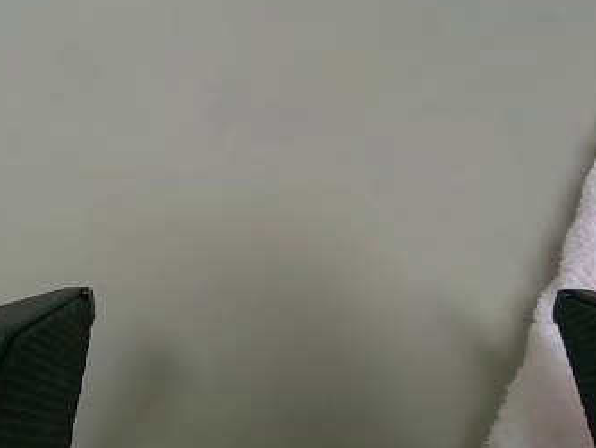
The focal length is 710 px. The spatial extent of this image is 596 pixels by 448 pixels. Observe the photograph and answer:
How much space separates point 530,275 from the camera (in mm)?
165

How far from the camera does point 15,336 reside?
0.08m

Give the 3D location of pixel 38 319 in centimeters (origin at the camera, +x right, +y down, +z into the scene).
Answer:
(-3.2, 1.2, 8.4)

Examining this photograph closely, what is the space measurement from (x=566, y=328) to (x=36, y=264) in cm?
11.4

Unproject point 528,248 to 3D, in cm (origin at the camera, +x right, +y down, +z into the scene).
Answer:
(5.4, 0.6, 16.9)

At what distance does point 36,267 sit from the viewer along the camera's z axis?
0.16 m

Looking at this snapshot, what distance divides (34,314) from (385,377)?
0.08 m

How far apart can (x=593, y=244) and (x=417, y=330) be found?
0.05 meters

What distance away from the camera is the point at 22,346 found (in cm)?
7.5

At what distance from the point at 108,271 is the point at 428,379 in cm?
7.4

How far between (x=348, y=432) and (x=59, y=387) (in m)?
0.07

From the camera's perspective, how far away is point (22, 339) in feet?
0.25

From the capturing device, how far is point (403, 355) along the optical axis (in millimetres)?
149

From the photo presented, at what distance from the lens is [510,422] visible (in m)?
0.13

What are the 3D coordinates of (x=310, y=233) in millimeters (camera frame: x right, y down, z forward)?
(3, 2, 169)

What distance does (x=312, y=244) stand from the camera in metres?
0.17

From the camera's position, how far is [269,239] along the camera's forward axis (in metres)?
0.17
